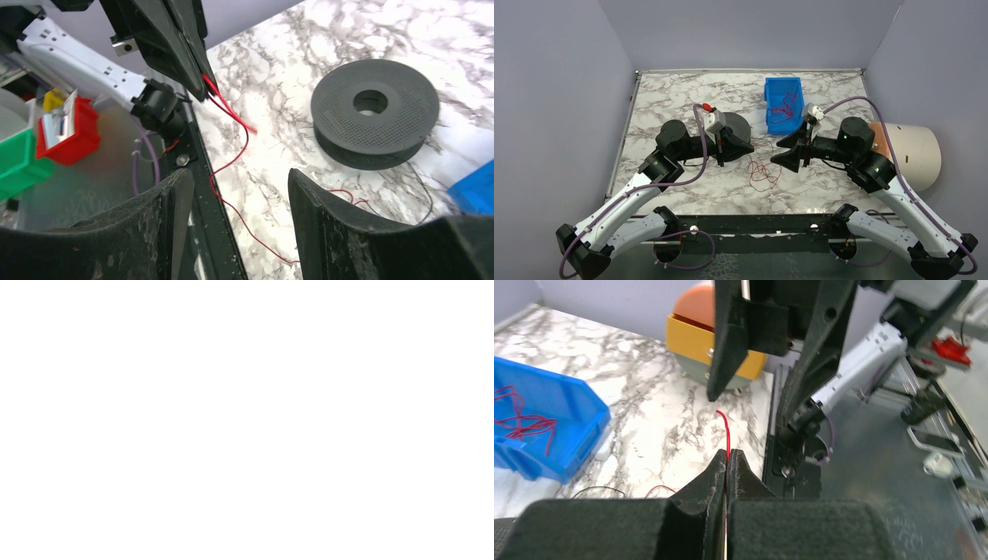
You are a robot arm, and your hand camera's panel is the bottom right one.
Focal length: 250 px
Prompt: How far is the spot at x=539, y=320 from me, looking through this camera?
A: 68.6 centimetres
B: 44.7 centimetres
Response: A: 68.6 centimetres

Prompt: Quick check: how far is the spot at x=873, y=454 from the spot at x=538, y=395?
A: 76.3 centimetres
B: 45.4 centimetres
Response: A: 76.3 centimetres

Prompt: The spot at x=758, y=496 is it farther from camera than the spot at x=538, y=395?
A: No
B: Yes
Response: A: No

Prompt: distance from the spot at x=539, y=320 to the spot at x=541, y=512?
A: 89.3 centimetres
B: 359.3 centimetres
C: 179.1 centimetres
Response: A: 89.3 centimetres

